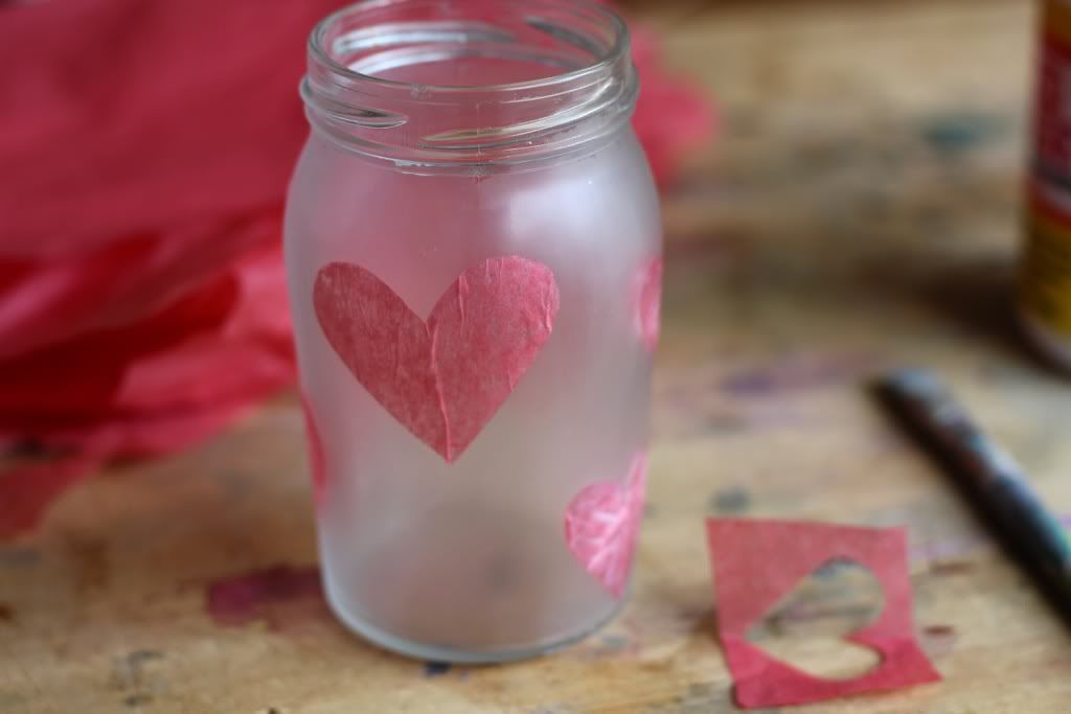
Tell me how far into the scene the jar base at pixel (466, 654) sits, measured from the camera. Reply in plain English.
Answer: The camera sees the jar base at pixel (466, 654) at a depth of 36.6 cm.
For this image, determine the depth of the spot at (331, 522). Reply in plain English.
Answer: The z-distance from the camera to the spot at (331, 522) is 37.5 cm.
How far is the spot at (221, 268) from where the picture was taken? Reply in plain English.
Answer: In camera coordinates, the spot at (221, 268) has a depth of 42.5 cm.
